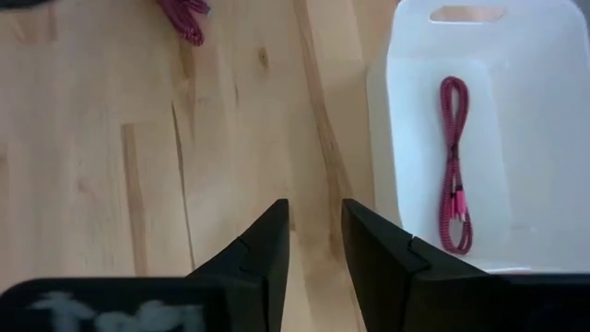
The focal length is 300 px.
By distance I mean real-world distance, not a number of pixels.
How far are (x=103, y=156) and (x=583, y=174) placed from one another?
365 millimetres

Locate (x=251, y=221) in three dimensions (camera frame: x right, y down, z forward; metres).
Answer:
(-0.034, 0.047, 0.251)

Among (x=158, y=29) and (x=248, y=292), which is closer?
(x=248, y=292)

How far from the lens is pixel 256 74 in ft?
0.881

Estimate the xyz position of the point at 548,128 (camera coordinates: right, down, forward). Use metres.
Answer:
(0.205, -0.029, 0.238)

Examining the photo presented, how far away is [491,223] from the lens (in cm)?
26.7

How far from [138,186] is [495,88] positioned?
13.11 inches

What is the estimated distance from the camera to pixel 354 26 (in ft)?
0.933

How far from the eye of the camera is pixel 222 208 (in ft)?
0.820

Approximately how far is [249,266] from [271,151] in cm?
20.1

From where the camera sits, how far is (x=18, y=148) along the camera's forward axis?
0.240 meters

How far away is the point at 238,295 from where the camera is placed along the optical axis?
0.038 metres

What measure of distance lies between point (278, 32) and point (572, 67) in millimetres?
232

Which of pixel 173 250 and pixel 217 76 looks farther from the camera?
pixel 217 76

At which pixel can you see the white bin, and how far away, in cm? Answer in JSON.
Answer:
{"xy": [387, 101], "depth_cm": 21.8}

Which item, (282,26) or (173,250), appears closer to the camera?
(173,250)

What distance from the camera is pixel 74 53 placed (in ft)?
0.837

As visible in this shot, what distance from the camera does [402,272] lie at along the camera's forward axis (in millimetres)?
66
